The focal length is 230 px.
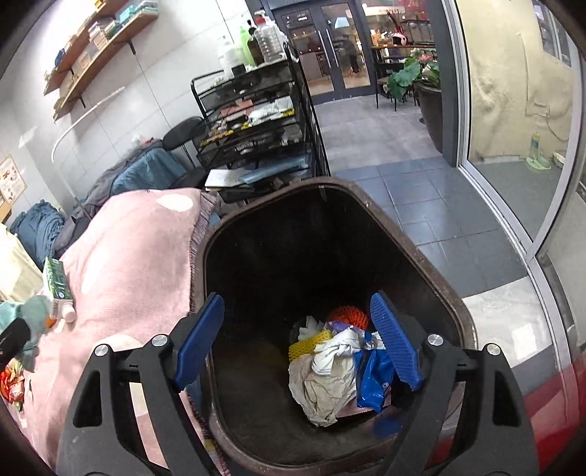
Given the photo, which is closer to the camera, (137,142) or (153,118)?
(153,118)

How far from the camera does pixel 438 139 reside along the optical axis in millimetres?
1454

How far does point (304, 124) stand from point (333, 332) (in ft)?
1.772

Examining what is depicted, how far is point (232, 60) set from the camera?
2.041 ft

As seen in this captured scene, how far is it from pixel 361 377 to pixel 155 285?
285 millimetres

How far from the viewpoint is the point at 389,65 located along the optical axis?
2512 mm

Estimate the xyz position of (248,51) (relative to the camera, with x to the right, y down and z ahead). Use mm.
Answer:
(-173, -659, 584)

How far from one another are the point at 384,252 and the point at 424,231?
0.910m

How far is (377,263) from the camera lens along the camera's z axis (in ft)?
0.822

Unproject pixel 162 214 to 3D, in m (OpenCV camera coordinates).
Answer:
(-0.207, -0.034, 0.303)

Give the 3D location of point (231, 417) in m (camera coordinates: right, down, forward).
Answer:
(-0.054, 0.147, 0.133)

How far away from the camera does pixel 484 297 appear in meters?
0.623

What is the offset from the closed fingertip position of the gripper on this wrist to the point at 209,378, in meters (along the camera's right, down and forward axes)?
(-0.072, 0.078, 0.017)

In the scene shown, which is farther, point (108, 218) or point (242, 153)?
point (242, 153)

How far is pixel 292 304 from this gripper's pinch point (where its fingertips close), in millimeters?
322

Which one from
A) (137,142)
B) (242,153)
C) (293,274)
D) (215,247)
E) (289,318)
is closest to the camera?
(215,247)

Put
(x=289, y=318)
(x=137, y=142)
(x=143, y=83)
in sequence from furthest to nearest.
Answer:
(x=137, y=142) > (x=143, y=83) > (x=289, y=318)

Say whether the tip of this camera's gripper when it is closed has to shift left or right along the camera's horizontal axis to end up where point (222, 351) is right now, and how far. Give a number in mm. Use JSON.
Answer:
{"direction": "left", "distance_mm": 73}

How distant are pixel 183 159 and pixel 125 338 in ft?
4.371

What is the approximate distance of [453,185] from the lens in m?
1.104

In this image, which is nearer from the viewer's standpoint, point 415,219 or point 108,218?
point 108,218

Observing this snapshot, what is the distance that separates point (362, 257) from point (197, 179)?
3.234 ft

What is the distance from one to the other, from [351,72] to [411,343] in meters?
4.346

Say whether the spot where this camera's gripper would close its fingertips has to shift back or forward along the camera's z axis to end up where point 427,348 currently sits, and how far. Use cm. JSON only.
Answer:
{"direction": "back", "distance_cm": 6.5}

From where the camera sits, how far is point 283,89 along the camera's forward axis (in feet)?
1.969

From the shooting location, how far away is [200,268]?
0.236 m

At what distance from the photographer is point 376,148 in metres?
1.859
